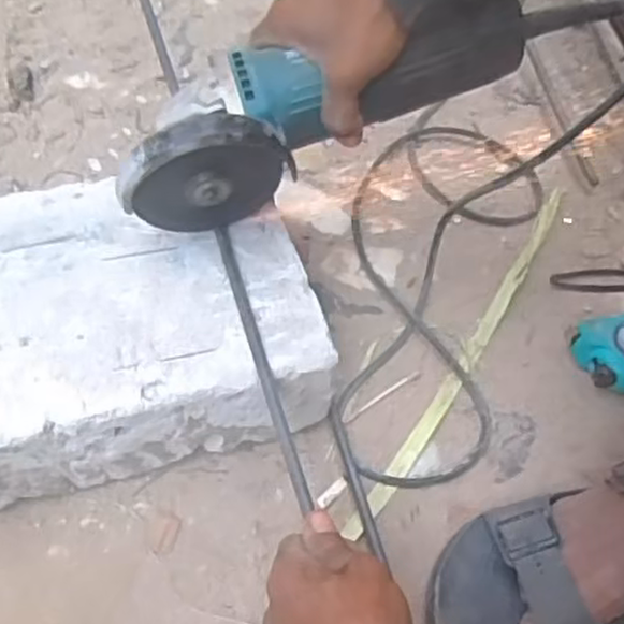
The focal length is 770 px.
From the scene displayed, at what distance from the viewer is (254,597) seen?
497mm

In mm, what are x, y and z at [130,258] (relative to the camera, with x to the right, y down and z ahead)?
(-125, -33, 541)

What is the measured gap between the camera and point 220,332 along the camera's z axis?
0.507 meters

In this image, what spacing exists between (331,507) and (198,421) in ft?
0.385

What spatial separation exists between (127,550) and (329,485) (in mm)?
150

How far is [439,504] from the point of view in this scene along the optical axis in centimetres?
54.9

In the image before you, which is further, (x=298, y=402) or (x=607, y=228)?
(x=607, y=228)

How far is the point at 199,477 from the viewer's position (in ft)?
1.803

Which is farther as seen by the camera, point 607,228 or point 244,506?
point 607,228

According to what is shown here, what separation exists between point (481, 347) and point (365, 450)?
0.139 m

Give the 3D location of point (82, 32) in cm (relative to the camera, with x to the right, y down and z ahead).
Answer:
(-24.1, -28.5, 85.8)

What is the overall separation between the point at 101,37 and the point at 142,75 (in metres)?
0.077

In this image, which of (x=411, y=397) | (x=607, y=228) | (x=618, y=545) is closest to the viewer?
(x=618, y=545)

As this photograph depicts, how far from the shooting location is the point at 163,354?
0.494m

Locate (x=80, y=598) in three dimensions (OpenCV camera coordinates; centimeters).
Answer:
(-15.4, 19.2, 48.7)

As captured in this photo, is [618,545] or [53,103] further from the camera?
[53,103]

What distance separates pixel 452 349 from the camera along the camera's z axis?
62.9 centimetres

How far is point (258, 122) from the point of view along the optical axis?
1.554 ft

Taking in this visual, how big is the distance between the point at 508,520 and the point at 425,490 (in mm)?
69

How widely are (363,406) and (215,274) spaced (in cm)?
15.6

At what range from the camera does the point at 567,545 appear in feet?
1.553

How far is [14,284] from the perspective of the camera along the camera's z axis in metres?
0.521

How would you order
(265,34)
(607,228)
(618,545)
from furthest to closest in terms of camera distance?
1. (607,228)
2. (265,34)
3. (618,545)
